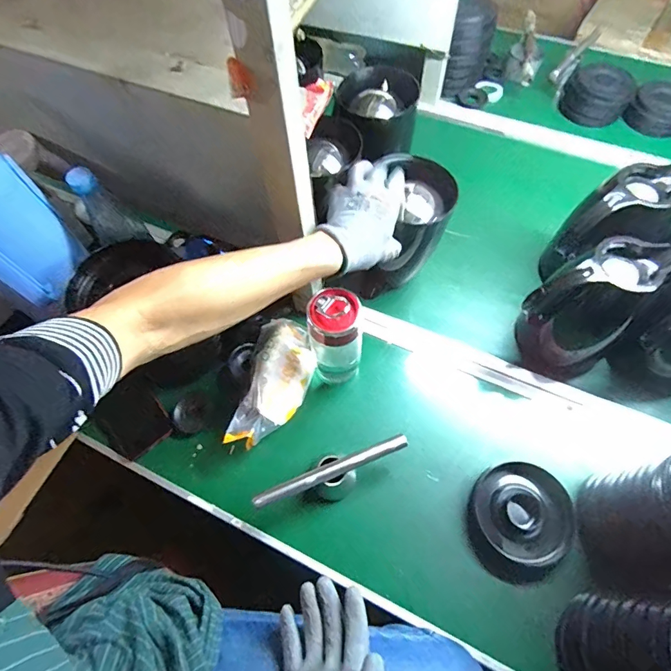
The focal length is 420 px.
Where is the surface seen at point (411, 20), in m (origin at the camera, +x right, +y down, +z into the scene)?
(0.147, -0.606, 0.810)

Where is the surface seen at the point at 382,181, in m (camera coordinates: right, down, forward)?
(0.059, -0.192, 0.527)

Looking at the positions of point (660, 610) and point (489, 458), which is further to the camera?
point (489, 458)

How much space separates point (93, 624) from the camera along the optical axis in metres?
0.447

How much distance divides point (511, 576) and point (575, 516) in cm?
10.7

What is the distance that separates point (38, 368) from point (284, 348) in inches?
14.57

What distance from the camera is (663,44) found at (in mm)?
1180

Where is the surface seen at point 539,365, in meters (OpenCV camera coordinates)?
(0.319, 0.047, 0.657)

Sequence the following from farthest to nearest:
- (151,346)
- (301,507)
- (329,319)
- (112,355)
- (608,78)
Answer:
(608,78)
(301,507)
(329,319)
(151,346)
(112,355)

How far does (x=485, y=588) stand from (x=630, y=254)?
44.4 cm

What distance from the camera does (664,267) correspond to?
48.3 centimetres

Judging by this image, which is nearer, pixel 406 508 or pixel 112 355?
pixel 112 355

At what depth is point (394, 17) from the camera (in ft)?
2.700

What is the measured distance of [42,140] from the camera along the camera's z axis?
2.242ft

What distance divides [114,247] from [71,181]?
0.302ft

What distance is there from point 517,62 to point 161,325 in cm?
99.1

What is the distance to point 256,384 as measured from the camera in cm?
57.8

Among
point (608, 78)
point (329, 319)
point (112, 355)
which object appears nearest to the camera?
point (112, 355)

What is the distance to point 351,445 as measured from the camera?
0.600 metres

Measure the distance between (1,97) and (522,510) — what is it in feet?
3.008

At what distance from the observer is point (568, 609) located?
49.0 cm

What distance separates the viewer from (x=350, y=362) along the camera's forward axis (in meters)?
0.589

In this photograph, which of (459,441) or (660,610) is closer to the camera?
(660,610)
